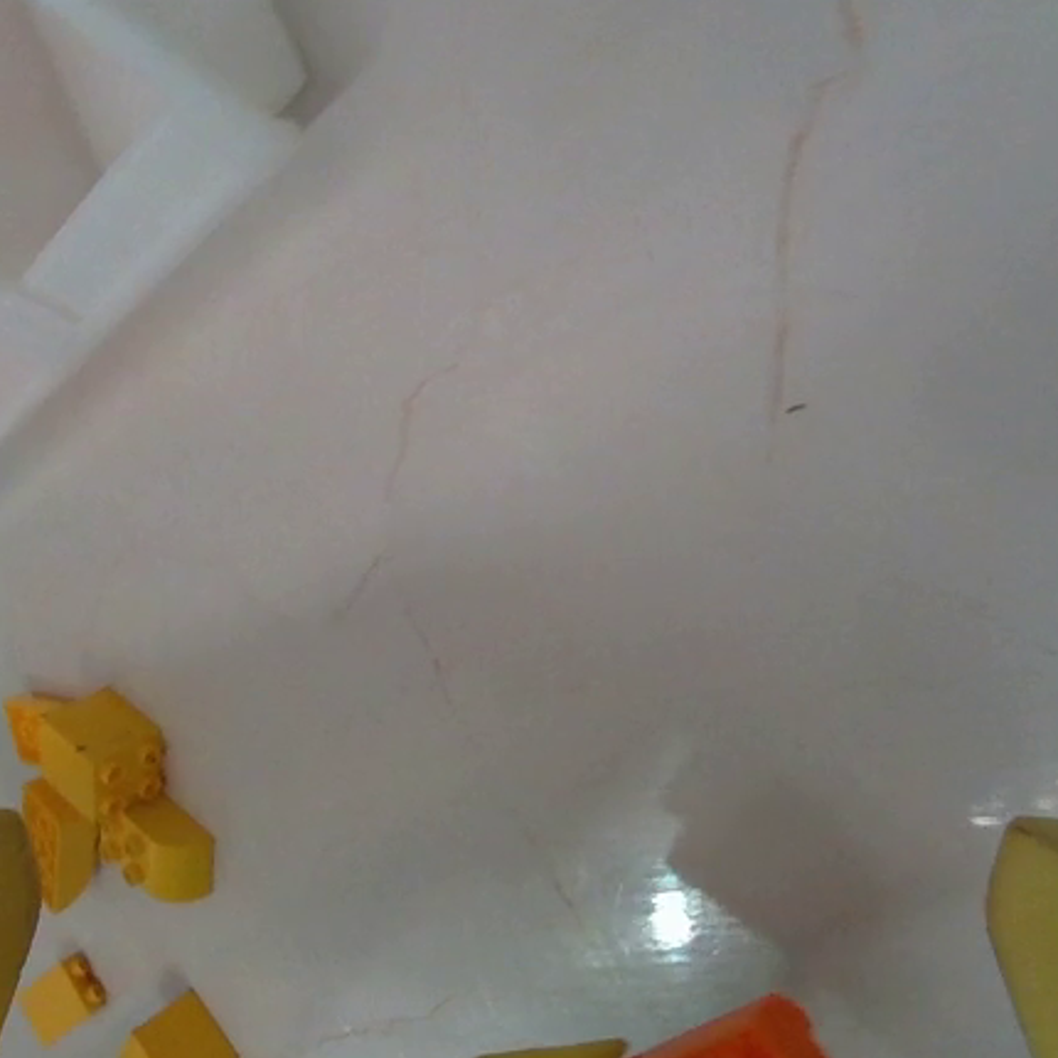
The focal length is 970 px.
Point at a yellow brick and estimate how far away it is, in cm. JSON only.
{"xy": [70, 992], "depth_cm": 49.3}
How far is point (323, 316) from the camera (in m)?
0.274
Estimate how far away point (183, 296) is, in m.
0.312
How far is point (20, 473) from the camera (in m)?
0.412
